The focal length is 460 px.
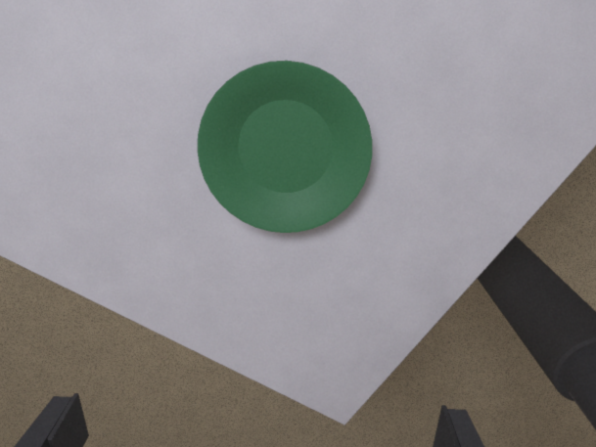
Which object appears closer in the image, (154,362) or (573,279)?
(573,279)

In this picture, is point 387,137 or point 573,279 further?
point 573,279

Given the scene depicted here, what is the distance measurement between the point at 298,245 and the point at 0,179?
288 millimetres

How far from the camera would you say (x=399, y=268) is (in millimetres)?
465

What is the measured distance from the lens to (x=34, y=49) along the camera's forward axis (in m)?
0.386

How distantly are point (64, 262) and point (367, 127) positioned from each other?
1.077 feet

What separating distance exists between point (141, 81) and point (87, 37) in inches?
2.10

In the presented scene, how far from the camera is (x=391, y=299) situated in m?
0.479

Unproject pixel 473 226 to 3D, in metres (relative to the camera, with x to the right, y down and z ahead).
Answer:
(0.172, 0.003, 0.446)

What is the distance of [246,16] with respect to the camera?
375 mm

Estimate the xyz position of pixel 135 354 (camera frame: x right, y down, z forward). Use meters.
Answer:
(-0.484, 0.391, 1.371)

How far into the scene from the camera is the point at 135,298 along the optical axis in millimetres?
480

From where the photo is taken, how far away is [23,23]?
1.241ft

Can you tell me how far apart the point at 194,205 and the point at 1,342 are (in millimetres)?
1255

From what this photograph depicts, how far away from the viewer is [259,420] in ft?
4.820

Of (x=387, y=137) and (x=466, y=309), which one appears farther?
(x=466, y=309)

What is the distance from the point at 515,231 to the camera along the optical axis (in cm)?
44.8
